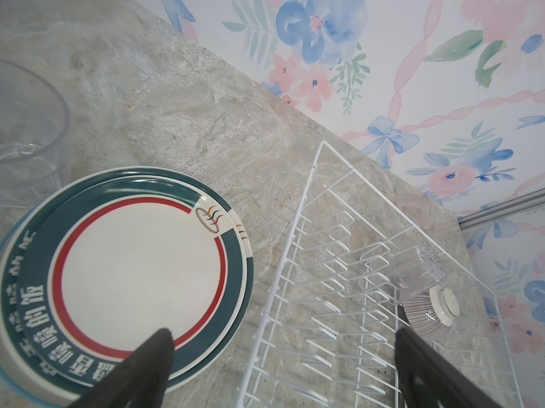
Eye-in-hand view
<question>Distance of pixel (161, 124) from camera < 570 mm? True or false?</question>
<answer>true</answer>
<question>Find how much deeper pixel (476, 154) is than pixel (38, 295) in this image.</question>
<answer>~402 mm</answer>
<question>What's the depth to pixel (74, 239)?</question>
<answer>~205 mm</answer>
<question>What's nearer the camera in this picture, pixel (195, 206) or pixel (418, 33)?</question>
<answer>pixel (195, 206)</answer>
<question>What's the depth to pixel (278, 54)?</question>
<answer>~451 mm</answer>
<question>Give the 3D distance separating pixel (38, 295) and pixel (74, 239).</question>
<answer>~45 mm</answer>
